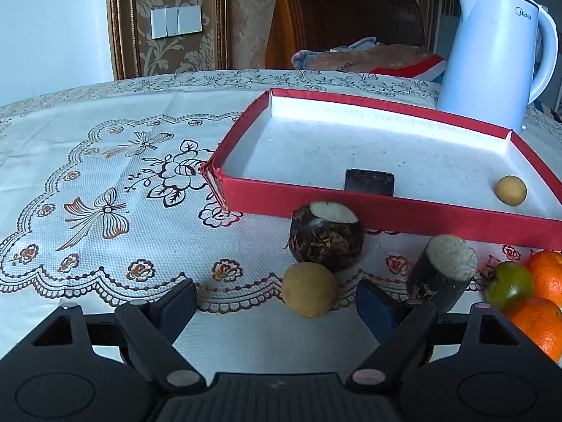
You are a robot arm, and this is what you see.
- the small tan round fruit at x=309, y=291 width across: 2.8cm
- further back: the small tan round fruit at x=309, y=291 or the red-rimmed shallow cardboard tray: the red-rimmed shallow cardboard tray
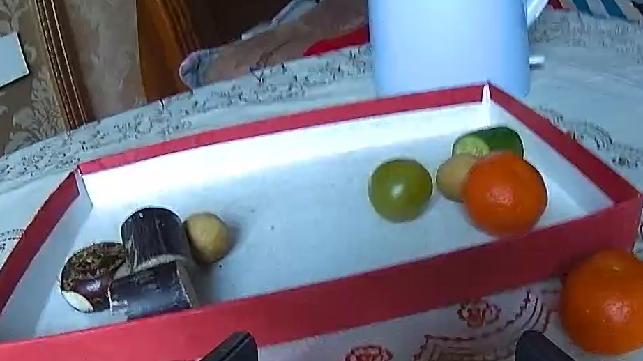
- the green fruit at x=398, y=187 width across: 3.3cm
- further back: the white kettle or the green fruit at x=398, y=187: the white kettle
